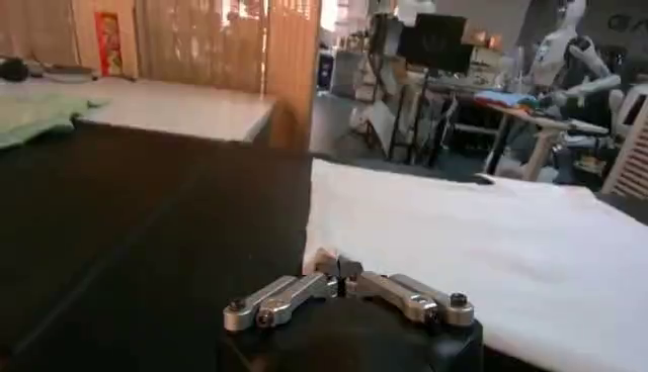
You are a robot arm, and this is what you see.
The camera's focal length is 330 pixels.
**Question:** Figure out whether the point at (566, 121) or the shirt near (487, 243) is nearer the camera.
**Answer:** The shirt near (487, 243)

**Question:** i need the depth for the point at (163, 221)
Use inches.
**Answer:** Approximately 16.3 inches

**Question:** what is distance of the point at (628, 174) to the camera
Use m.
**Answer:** Approximately 1.447 metres

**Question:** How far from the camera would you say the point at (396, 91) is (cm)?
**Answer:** Approximately 377.2 centimetres

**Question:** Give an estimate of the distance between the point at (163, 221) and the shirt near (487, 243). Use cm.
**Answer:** Approximately 42.4 centimetres

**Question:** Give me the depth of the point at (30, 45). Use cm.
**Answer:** Approximately 157.8 centimetres

